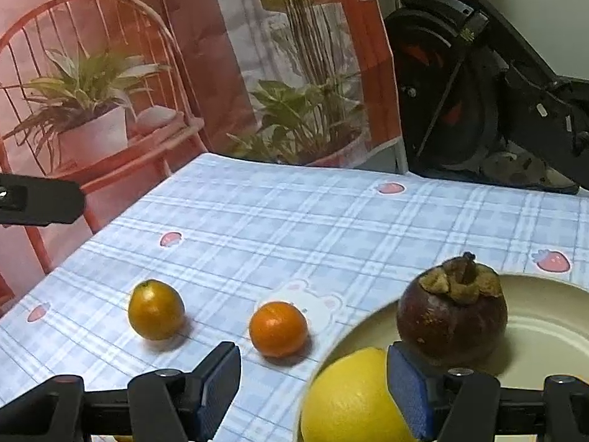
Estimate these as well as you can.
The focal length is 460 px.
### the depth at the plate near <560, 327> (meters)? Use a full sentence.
Seen from the camera, the plate near <560, 327> lies at a depth of 0.235 meters.

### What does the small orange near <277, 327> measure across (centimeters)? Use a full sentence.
The real-world width of the small orange near <277, 327> is close to 3.6 centimeters.

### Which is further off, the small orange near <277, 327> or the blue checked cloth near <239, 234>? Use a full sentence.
In terms of distance to the camera, between the small orange near <277, 327> and the blue checked cloth near <239, 234> the larger belongs to the blue checked cloth.

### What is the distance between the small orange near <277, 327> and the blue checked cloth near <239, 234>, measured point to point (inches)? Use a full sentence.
The vector from the small orange near <277, 327> to the blue checked cloth near <239, 234> has a length of 6.5 inches.

